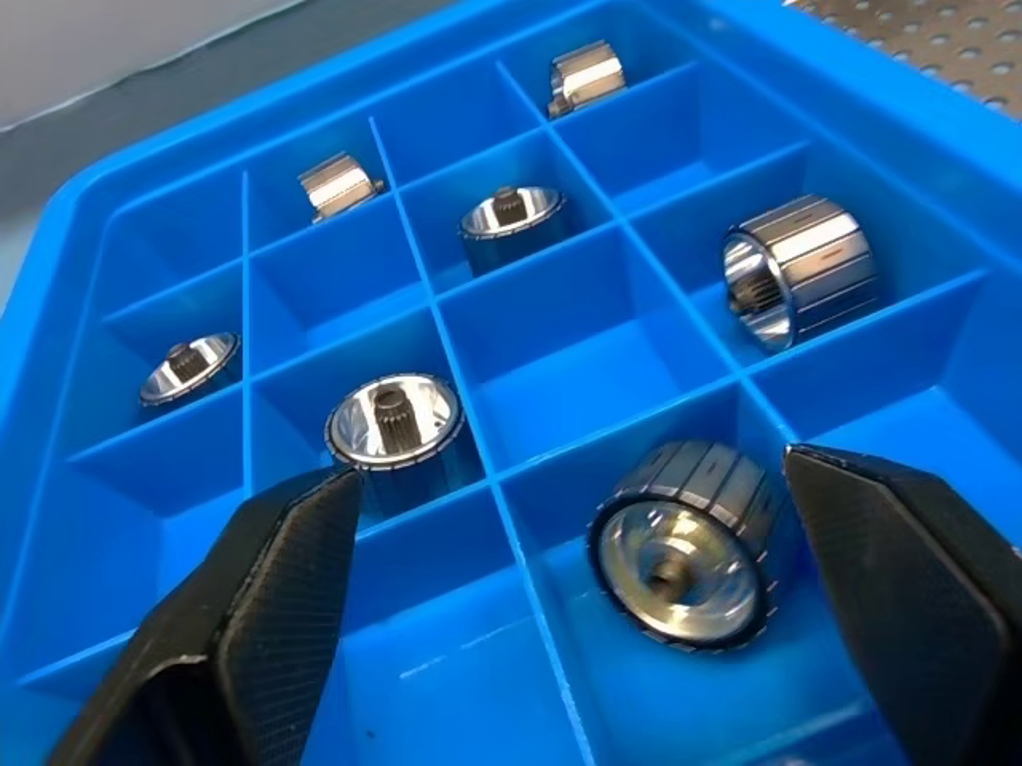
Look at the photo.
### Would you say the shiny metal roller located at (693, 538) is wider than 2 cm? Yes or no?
Yes.

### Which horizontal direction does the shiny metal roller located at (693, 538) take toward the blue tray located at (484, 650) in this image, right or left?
left

